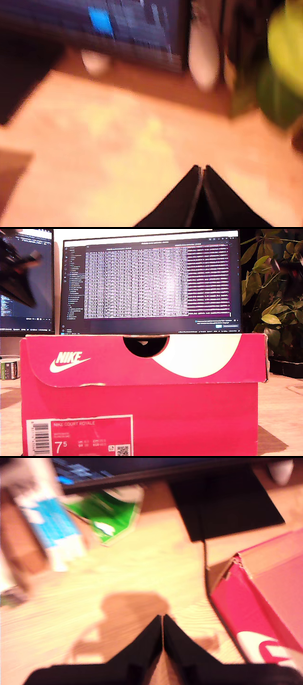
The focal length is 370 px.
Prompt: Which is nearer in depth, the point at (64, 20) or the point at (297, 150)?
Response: point at (64, 20)

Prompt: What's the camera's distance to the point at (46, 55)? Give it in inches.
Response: 18

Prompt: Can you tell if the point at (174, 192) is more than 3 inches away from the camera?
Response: yes

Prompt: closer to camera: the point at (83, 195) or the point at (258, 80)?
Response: point at (258, 80)

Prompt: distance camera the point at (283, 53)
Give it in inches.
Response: 9

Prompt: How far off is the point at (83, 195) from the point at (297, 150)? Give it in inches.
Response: 8

